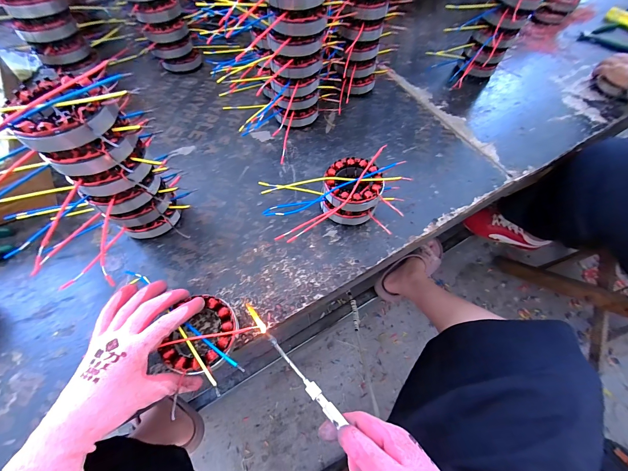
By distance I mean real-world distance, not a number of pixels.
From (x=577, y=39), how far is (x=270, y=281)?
104.1 cm

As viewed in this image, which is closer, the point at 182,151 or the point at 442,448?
the point at 442,448

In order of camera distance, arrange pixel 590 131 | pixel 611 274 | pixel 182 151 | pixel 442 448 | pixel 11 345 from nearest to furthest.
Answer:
pixel 11 345
pixel 442 448
pixel 182 151
pixel 590 131
pixel 611 274

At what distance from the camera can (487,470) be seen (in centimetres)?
34.8

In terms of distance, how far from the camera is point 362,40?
1.677 ft

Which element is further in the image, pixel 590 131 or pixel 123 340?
pixel 590 131

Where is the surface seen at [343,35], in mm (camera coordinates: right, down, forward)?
(53, -367, 510)

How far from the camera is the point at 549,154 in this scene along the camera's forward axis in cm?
52.7

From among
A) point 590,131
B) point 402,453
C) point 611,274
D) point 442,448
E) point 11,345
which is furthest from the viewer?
point 611,274

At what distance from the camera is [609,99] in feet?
1.964

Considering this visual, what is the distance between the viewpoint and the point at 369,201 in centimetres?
39.2

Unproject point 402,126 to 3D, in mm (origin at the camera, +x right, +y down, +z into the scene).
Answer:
(174, -217, 553)

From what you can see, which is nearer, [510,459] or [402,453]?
[402,453]

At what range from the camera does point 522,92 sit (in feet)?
2.064

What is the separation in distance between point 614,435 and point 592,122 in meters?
0.857

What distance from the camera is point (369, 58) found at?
0.548m

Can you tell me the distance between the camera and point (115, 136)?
283 mm

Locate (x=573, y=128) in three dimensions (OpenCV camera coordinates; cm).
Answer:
(52.8, -21.7, 56.8)

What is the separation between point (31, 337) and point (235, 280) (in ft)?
0.799

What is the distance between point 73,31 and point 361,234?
613 millimetres

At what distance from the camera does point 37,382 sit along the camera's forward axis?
31.1 cm

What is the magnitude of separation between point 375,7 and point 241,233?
448 mm

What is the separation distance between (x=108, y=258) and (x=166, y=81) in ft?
1.409
